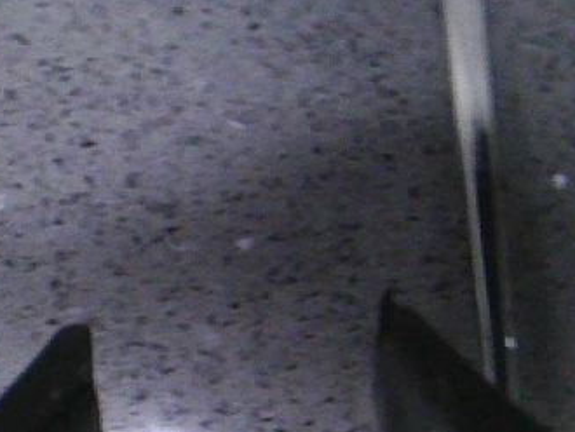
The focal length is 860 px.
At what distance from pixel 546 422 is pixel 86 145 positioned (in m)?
0.121

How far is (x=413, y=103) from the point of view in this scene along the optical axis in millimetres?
201

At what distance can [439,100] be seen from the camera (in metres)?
0.201

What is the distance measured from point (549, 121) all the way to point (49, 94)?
0.116 metres

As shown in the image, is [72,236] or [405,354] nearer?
[405,354]

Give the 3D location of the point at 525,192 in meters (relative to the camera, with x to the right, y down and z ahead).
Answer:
(0.054, -0.006, 0.202)

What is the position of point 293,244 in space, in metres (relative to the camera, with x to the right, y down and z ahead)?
(0.001, 0.007, 0.200)

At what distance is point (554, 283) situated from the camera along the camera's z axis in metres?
0.201

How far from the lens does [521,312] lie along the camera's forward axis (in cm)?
20.1

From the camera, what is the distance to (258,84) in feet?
0.656

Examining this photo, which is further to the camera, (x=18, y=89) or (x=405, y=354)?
(x=18, y=89)

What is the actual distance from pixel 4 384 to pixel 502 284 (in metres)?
0.115

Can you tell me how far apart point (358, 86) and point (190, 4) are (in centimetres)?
4.4

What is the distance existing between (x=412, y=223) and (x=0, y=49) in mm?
105

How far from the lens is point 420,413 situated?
0.094 metres

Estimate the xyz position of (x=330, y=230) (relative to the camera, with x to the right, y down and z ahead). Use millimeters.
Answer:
(10, 3, 200)

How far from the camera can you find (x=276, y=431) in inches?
7.82

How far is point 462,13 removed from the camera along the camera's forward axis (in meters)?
0.201

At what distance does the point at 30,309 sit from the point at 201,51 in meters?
0.072

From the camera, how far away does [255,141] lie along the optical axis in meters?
0.200
